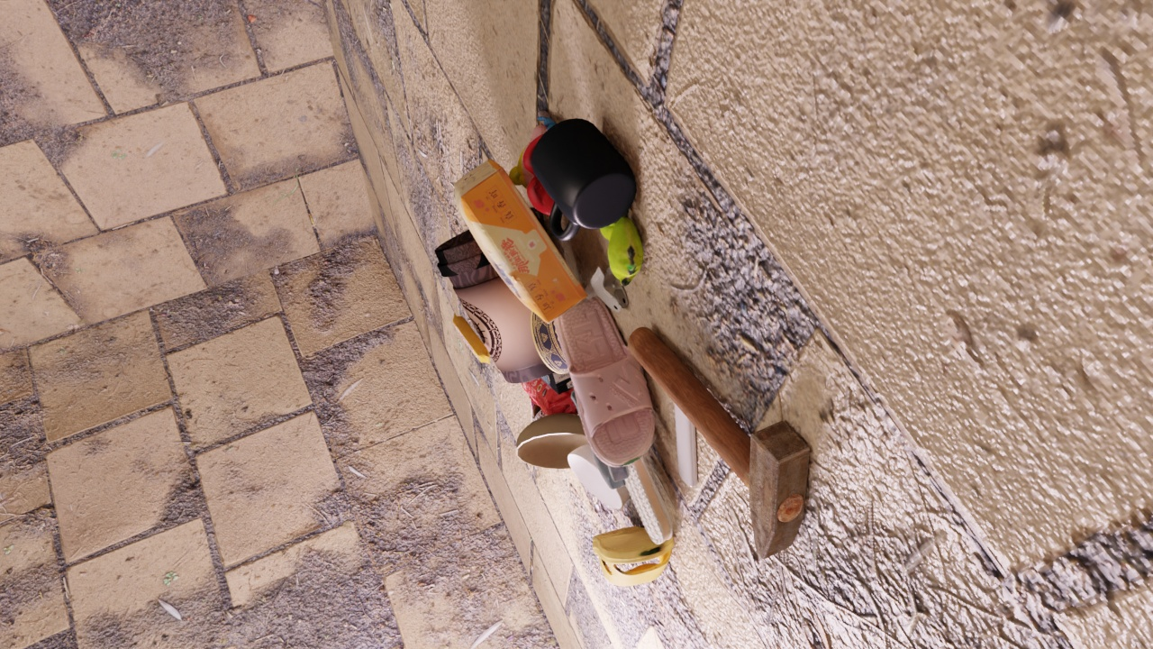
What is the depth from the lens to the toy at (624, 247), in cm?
92.5
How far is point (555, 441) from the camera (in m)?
1.310
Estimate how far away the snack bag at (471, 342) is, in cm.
123.7
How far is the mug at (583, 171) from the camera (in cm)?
88.9
